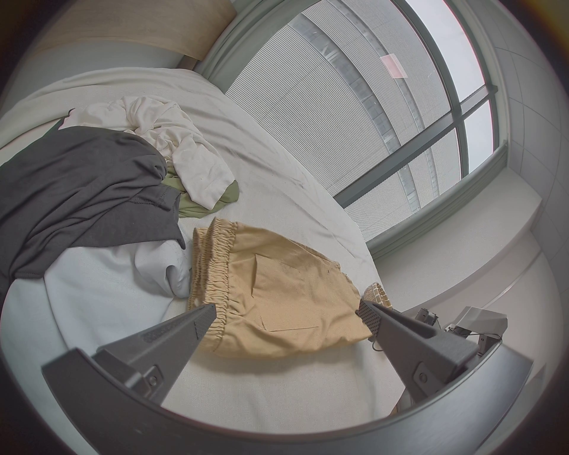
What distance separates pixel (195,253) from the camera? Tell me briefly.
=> 171mm, roughly.
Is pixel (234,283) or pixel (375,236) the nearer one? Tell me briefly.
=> Pixel (234,283).
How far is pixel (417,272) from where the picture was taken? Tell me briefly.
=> It's 1416mm away.
